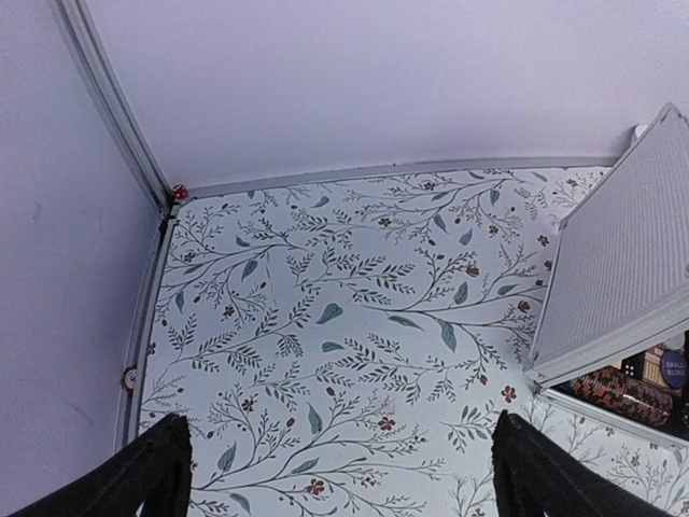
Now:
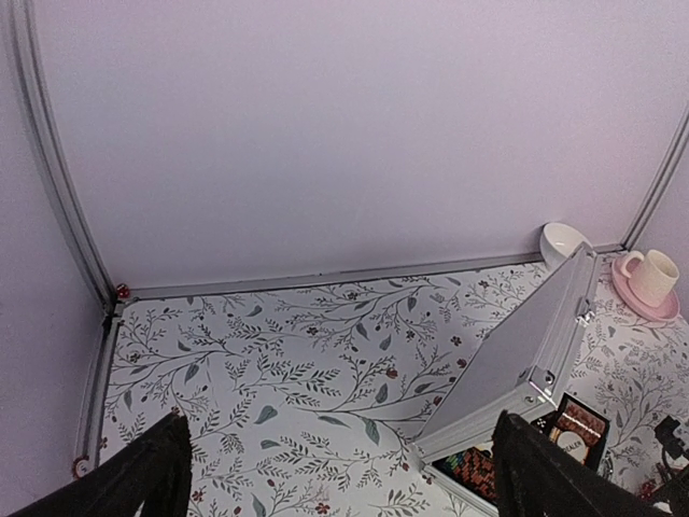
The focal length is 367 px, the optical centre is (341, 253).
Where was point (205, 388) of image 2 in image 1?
[263, 285]
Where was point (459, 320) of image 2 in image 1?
[546, 218]
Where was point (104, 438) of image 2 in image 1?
[153, 344]
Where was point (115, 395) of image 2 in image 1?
[167, 297]
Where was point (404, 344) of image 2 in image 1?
[486, 239]
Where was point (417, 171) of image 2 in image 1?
[498, 48]
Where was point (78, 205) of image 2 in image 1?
[125, 103]
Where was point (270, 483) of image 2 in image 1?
[330, 391]
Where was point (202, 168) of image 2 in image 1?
[257, 47]
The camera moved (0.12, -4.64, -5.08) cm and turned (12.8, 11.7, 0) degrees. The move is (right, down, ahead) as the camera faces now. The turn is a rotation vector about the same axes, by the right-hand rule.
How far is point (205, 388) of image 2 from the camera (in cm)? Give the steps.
Match in image 1: (263, 285)
Lens distortion: too large to triangulate
Estimated depth ≈ 43.2 cm
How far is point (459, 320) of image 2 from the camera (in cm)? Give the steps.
Match in image 1: (546, 218)
Lens distortion: too large to triangulate
Estimated depth ≈ 55.3 cm
